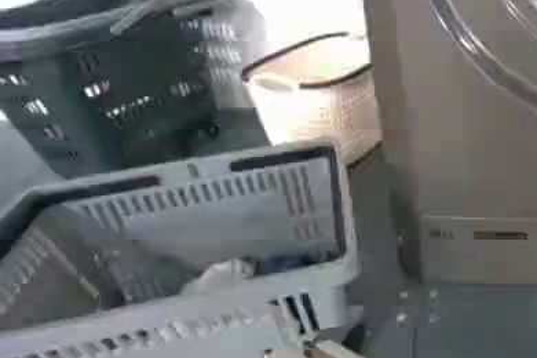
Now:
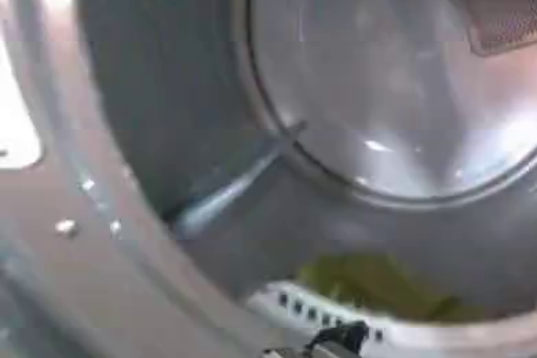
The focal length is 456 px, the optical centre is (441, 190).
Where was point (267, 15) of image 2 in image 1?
out of view
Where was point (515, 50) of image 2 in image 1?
out of view
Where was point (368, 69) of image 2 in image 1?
out of view
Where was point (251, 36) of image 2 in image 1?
out of view
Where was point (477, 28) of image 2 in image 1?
out of view
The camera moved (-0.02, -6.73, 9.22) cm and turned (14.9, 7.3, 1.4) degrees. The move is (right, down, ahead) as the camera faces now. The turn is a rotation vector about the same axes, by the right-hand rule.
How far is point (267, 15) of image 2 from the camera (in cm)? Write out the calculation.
Match in image 1: out of view, so can't triangulate
Estimated depth ~ 78.8 cm
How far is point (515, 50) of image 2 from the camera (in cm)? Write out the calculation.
Match in image 1: out of view, so can't triangulate
Estimated depth ~ 86.2 cm
